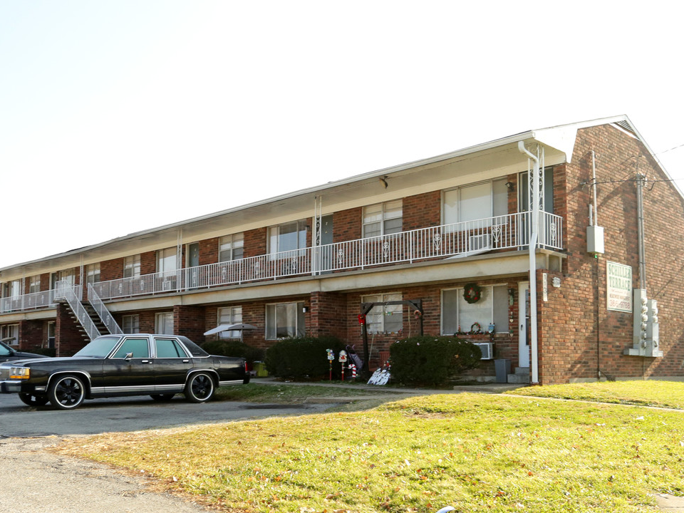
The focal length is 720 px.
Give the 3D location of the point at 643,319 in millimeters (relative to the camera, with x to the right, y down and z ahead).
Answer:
(7823, 1639, 18727)

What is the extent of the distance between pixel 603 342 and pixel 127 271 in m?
21.8

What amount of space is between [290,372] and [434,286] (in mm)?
4411

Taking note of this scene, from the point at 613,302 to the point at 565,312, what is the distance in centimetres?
257

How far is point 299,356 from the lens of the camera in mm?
18667

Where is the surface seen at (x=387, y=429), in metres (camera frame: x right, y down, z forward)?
(0.57, 2.18, 9.02)

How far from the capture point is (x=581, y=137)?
1762 cm

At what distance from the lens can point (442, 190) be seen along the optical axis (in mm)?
19295

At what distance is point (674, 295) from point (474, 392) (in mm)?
9680

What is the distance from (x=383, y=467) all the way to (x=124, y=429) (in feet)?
15.5

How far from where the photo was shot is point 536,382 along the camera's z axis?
1490 cm

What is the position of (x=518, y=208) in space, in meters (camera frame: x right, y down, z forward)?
(4.21, -1.15, 17.21)

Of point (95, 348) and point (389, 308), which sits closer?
point (95, 348)

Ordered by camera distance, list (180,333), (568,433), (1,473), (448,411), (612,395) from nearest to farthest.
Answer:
(1,473), (568,433), (448,411), (612,395), (180,333)

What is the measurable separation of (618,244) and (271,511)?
606 inches

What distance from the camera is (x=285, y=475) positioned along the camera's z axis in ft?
21.1

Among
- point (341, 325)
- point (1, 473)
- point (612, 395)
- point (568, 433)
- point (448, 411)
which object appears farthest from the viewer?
point (341, 325)

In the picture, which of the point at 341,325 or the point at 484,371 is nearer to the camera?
the point at 484,371

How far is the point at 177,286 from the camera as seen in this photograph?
26.6 metres

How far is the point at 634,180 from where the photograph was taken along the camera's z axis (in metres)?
19.6

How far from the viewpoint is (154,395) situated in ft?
45.7

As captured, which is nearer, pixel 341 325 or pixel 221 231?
pixel 341 325

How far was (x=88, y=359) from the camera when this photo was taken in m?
12.9
